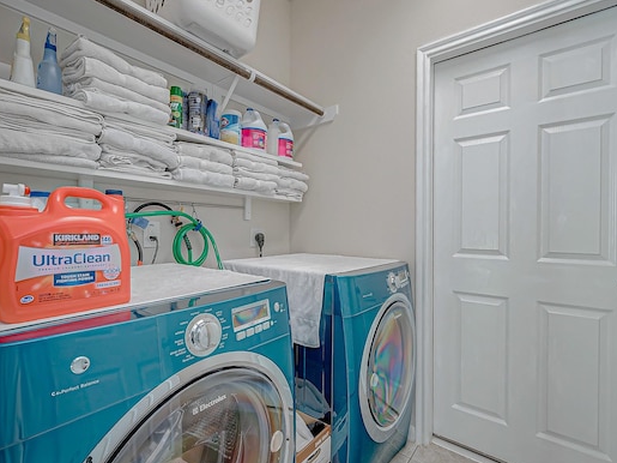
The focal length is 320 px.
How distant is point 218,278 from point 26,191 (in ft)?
1.85

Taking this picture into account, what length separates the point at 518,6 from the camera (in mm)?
1486

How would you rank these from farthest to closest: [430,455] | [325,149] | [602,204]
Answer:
[325,149]
[430,455]
[602,204]

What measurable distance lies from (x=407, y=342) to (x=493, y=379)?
45 cm

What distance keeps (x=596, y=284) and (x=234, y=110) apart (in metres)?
1.91

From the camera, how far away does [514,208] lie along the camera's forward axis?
157 cm

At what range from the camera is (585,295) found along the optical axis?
56.1 inches

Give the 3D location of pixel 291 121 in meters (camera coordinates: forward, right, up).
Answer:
(2.30, -0.12, 0.79)

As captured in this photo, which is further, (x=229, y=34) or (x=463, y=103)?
(x=463, y=103)

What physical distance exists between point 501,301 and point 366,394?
85 centimetres

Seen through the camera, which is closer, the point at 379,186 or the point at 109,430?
the point at 109,430

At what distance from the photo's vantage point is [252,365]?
2.86ft

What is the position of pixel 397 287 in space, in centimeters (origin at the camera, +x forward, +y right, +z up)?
(159, 43, -27)

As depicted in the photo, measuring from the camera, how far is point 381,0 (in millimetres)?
1899

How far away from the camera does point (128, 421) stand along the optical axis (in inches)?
24.8

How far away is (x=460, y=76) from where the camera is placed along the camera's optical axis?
67.5 inches

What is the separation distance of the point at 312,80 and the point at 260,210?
984 mm

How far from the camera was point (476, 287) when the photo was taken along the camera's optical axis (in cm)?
169

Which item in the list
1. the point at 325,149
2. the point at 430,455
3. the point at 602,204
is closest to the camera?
the point at 602,204

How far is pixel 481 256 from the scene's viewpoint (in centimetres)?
168

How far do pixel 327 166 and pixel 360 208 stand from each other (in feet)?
1.24

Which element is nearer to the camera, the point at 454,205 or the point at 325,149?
the point at 454,205

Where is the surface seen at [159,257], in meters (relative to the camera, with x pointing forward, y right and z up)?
(1.57, -0.73, -0.13)
